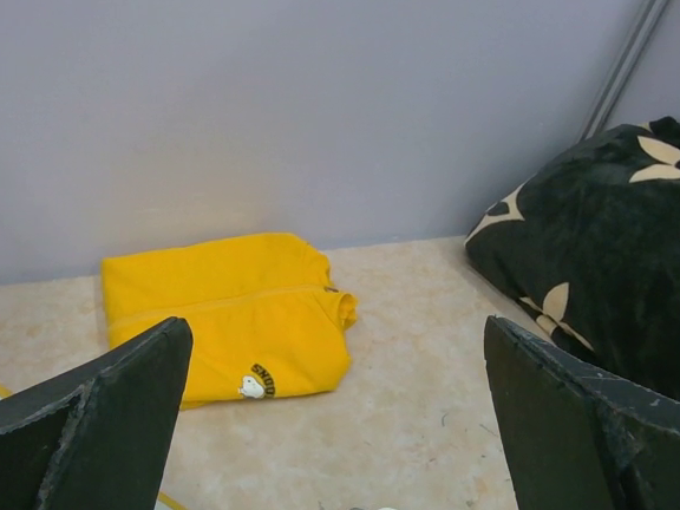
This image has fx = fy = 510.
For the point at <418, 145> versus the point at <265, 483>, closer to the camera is the point at <265, 483>.
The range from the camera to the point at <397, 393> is 614 millimeters.
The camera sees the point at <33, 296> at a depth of 624 millimeters.
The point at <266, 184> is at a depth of 721 millimeters.
